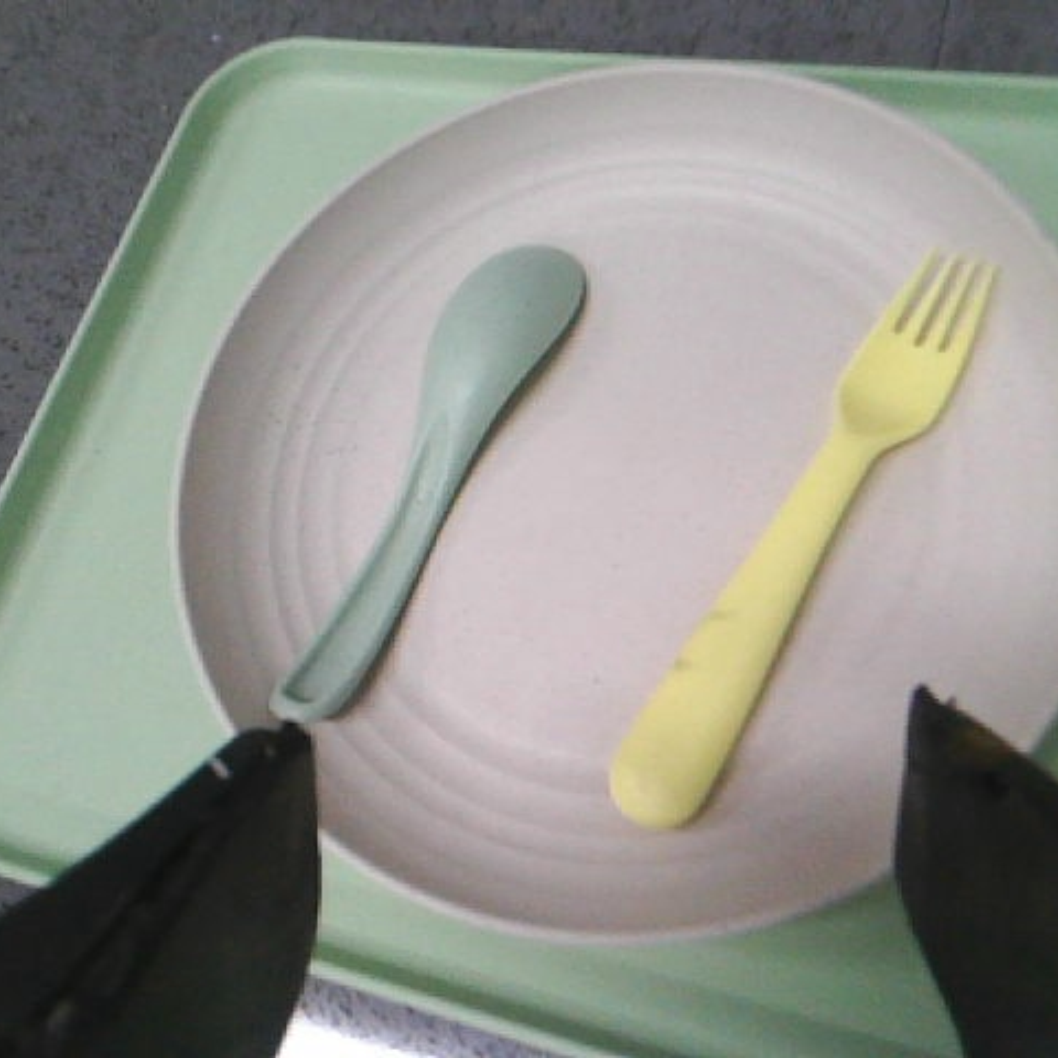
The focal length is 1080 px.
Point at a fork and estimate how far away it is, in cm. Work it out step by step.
Position in the image: (807, 541)
Edge pixels: (631, 821), (974, 258)
Apparent size = √((974 − 631)² + (821 − 258)²) = 659 px
Physical size ≈ 16.2 cm
Depth = focal length × physical size ÷ apparent size = 1080 × 16.2 ÷ 659 = 26.5 cm
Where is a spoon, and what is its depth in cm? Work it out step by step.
Position in the image: (444, 452)
Edge pixels: (278, 717), (550, 248)
Apparent size = √((550 − 278)² + (717 − 248)²) = 542 px
Physical size ≈ 14.6 cm
Depth = focal length × physical size ÷ apparent size = 1080 × 14.6 ÷ 542 = 29.1 cm
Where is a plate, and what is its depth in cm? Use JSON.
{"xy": [653, 472], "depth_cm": 28.1}
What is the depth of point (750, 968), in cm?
23.3
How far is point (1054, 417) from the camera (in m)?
0.251
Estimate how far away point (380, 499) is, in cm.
29.6
